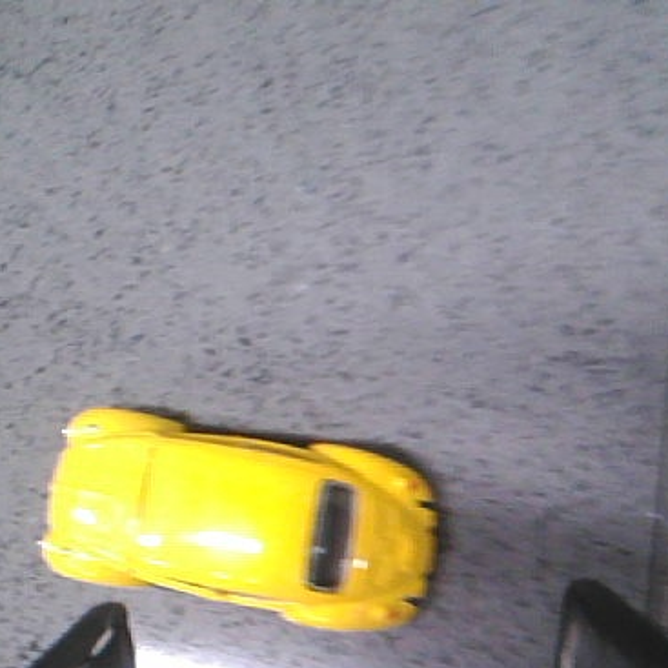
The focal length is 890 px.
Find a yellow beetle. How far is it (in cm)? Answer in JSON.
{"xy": [313, 532], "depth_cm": 21.5}
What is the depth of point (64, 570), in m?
0.24
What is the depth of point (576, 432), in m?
0.24
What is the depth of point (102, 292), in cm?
27.6
